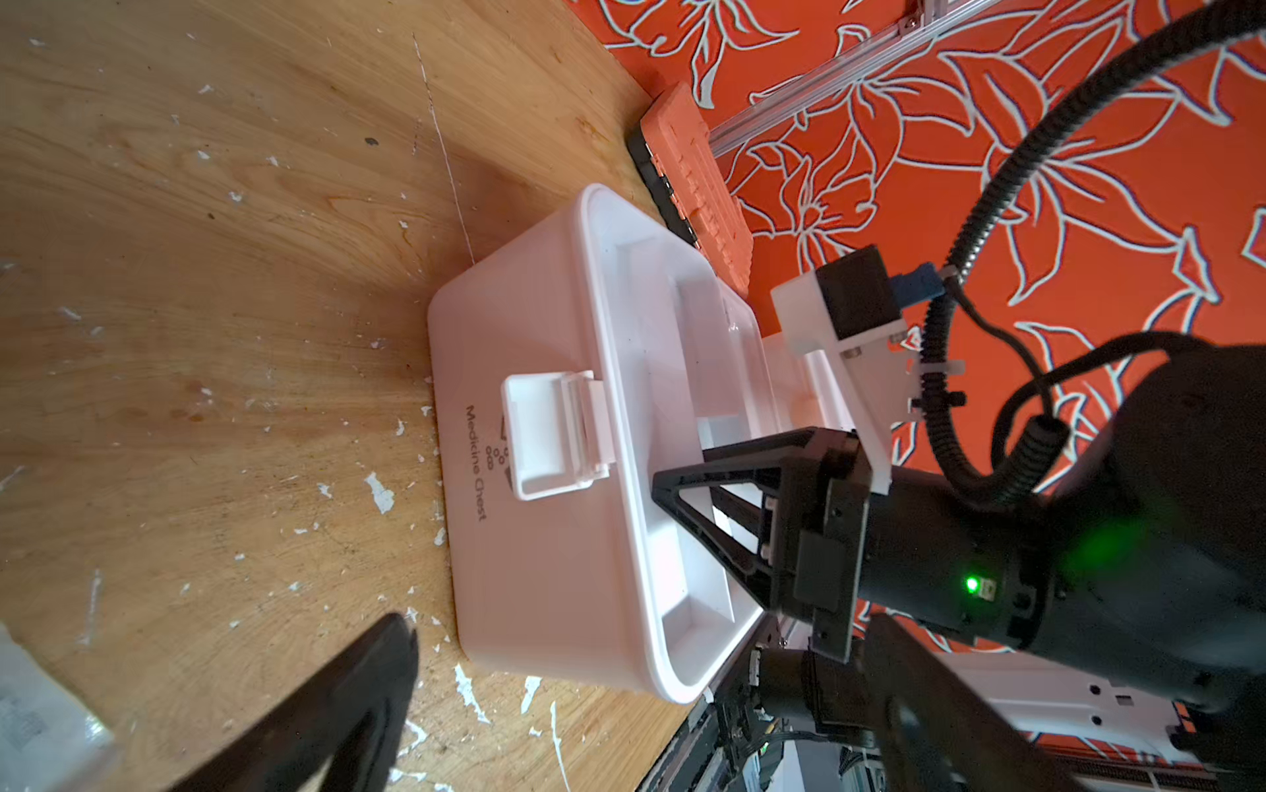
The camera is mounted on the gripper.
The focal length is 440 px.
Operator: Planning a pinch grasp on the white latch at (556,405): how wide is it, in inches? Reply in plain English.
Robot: The white latch at (556,405) is roughly 1.6 inches across.
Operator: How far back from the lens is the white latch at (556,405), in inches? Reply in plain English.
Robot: The range from the camera to the white latch at (556,405) is 7.1 inches.
